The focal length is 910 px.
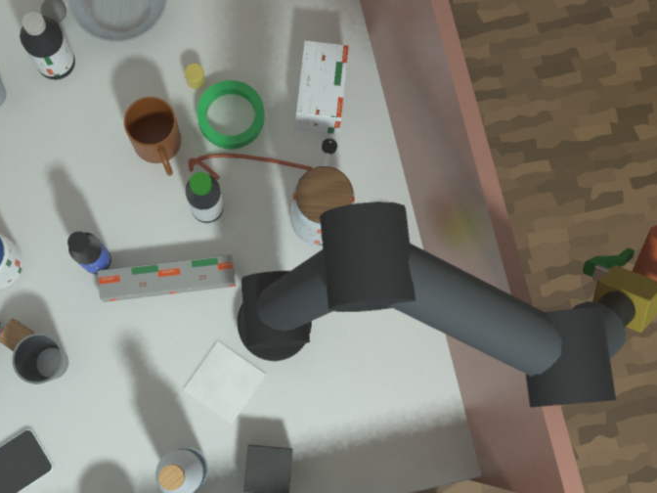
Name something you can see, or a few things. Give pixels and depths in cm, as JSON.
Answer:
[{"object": "bottle", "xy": [88, 251], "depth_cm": 124.0}, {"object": "box", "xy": [166, 278], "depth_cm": 131.7}, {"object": "block", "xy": [268, 470], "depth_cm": 125.1}]

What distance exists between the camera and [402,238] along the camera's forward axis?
0.846 meters

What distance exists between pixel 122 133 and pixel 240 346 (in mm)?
378

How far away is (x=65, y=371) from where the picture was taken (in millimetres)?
1316

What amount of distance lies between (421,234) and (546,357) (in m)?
0.511

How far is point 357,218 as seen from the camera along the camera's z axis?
0.833 meters

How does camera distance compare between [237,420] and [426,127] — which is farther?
[237,420]

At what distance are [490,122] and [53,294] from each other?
3.767ft

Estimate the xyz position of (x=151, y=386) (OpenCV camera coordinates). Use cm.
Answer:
(-26.1, 20.6, 132.3)

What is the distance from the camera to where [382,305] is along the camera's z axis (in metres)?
0.866

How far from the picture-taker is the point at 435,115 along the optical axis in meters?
1.151

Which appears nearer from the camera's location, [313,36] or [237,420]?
[237,420]

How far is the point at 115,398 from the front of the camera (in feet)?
4.319

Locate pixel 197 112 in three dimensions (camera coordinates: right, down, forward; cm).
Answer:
(-20.2, -20.5, 138.5)

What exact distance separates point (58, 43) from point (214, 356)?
513 millimetres

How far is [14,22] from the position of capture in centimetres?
141.9

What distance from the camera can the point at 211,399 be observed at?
1.322 meters
